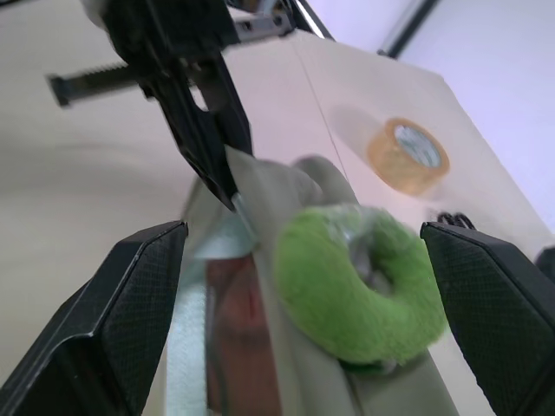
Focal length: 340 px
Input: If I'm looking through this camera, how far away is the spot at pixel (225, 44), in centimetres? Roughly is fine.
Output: 15 centimetres.
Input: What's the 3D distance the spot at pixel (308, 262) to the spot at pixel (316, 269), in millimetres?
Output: 4 millimetres.
